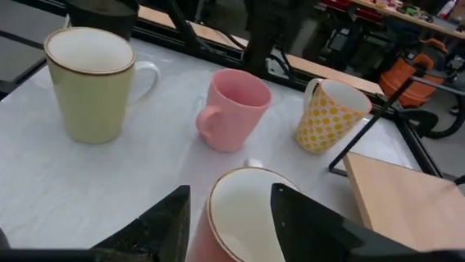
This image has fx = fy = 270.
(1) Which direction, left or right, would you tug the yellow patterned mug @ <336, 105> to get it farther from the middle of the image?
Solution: Right.
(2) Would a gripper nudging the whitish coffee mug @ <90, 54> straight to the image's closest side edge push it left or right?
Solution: Left.
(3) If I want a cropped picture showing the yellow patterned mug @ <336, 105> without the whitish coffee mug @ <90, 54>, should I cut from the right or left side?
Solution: Left.
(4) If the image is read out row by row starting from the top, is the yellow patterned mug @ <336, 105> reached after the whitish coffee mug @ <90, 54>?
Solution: Yes.
